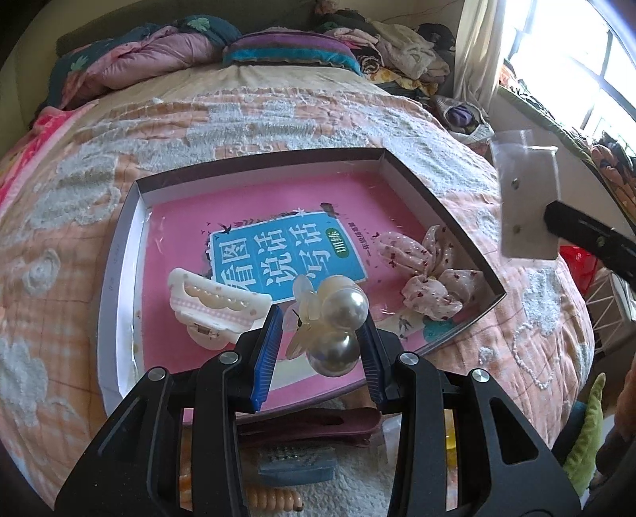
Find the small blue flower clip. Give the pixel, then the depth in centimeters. no small blue flower clip in this image
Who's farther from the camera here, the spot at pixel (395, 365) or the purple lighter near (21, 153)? not found
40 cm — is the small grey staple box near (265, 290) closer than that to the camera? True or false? can't see any small grey staple box
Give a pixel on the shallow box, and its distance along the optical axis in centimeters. (131, 223), 18.1 cm
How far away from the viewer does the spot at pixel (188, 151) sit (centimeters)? around 29.4 cm
